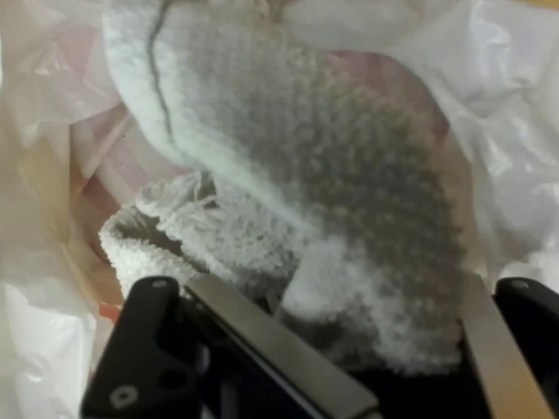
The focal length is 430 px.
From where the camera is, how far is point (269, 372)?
0.09 meters

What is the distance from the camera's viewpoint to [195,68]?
10.6 cm

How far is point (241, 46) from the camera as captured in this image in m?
0.11

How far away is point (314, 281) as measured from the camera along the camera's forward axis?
104mm

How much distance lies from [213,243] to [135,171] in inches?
6.69

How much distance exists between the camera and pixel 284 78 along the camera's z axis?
108 millimetres

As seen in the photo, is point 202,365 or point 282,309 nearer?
point 202,365

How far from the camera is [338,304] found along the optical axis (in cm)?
10.2

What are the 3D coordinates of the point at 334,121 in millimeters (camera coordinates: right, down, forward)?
(13, -21, 104)

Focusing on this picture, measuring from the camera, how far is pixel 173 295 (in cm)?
11.0

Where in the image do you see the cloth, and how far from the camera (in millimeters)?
(286,128), 104 millimeters

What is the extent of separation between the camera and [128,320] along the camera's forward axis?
98 millimetres

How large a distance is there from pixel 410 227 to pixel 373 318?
0.02 meters

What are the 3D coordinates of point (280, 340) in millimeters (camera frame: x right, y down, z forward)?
(0, 28, 93)

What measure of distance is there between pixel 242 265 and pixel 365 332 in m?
0.04

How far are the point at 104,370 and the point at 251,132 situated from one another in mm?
61
